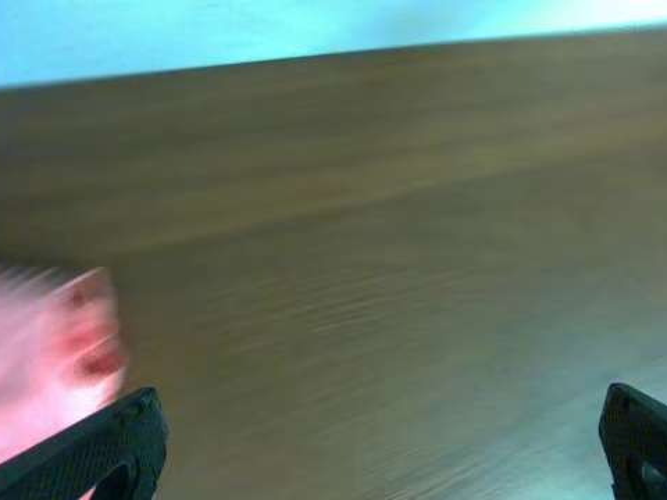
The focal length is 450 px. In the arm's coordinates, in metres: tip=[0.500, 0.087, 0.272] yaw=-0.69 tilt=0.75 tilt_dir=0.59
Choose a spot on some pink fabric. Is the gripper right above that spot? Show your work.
Pink fabric: pixel (31, 353)
Going straight down, the gripper lands at: (293, 378)
Gap right in the picture ≈ -0.157 m
Gap up in the picture ≈ 0.014 m
Picture right, in the arm's axes = (cos(yaw), sin(yaw)) = (cos(-0.69), sin(-0.69)) = (0.771, -0.637)
Picture up, in the arm's axes = (-sin(yaw), cos(yaw)) = (0.637, 0.771)
Move = gap right * picture right + gap up * picture up = -0.157 * (0.771, -0.637) + 0.014 * (0.637, 0.771) = (-0.112, 0.111) m
Goal = tip + move = (0.500, 0.087) + (-0.112, 0.111) = (0.388, 0.198) m
Distance to move = sqrt((-0.112)^2 + 0.111^2) = 0.158 m
Lined up (within 0.02 m)? 0.158 >= 0.02, so no
